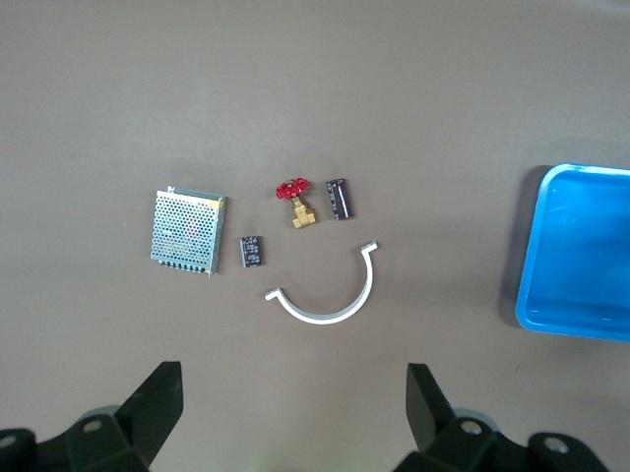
Estimate how much forward motion is left before the fingertips draw even with the capacitor. I need it in centimeters. A rough figure will do. Use a full sentence. Looking down the gripper's axis, the fingertips are behind the capacitor by 43 centimetres.
Whether the capacitor is to the gripper's right. True or false? True
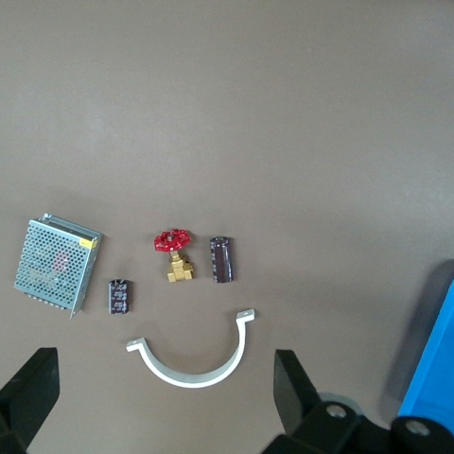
Estimate how much forward motion is left before the fingertips draw even with the small black block-shaped component. I need it in centimeters. A rough figure will do. Use a full sentence. Looking down the gripper's axis, the fingertips are behind the small black block-shaped component by 37 centimetres.
Whether the white curved plastic bracket is to the gripper's right. True or false? True
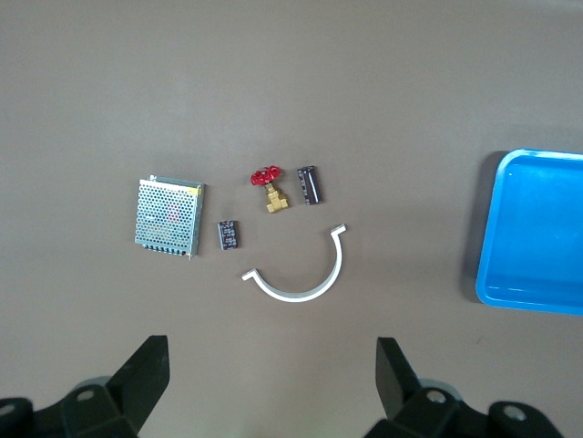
Estimate how much forward motion is left before the fingertips draw even with the red-handled valve. I need it in centimeters. A rough figure will do. Use a full sentence. Looking down the gripper's axis, the fingertips are behind the red-handled valve by 43 centimetres.
Whether the dark capacitor is to the gripper's right. True or false? True
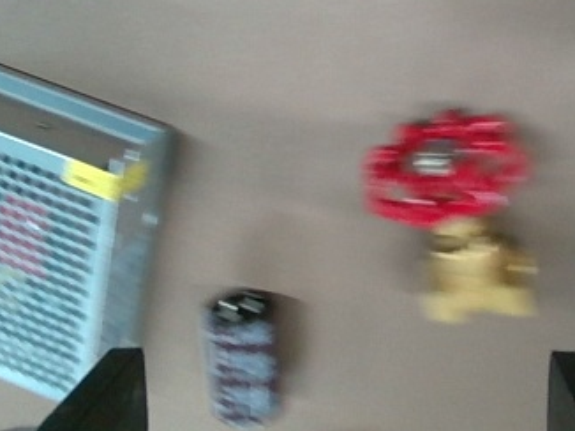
Estimate how much forward motion is left before the fingertips draw even with the table capacitor. I need it in centimeters. A rough figure will do. Use a full sentence. Looking down the gripper's axis, the fingertips are behind the table capacitor by 10 centimetres.
Whether the table capacitor is to the gripper's right. True or false? False
